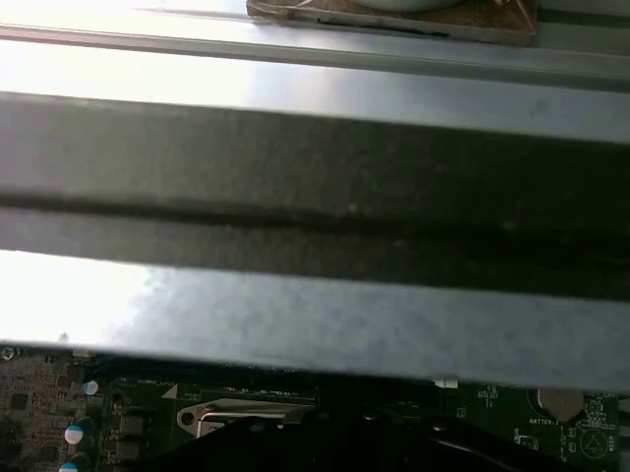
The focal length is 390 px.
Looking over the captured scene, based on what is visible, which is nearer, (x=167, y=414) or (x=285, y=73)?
(x=167, y=414)

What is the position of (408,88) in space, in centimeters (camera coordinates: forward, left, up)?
(21.3, -5.2, 8.3)

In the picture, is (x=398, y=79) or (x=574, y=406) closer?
(x=574, y=406)

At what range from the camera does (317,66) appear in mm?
215

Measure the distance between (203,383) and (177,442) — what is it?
0.027 m

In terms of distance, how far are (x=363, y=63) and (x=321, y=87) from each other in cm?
2.8

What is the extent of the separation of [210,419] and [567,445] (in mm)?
157

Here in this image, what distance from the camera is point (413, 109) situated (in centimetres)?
21.1

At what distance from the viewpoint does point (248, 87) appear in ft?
0.696

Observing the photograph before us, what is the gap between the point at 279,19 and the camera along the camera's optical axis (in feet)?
0.709

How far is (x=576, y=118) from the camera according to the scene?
212 mm

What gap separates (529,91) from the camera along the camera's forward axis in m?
0.214

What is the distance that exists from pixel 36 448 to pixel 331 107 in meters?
0.212

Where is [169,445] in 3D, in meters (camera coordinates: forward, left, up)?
(0.168, 0.062, -0.089)

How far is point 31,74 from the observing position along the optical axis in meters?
0.210

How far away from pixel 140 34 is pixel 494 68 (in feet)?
0.652

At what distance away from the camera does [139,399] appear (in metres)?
0.170

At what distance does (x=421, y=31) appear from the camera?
21.7cm

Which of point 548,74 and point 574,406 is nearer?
point 574,406

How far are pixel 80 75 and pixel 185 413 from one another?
18.5 cm

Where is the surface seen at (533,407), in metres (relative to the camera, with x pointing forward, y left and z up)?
(0.171, -0.098, -0.074)
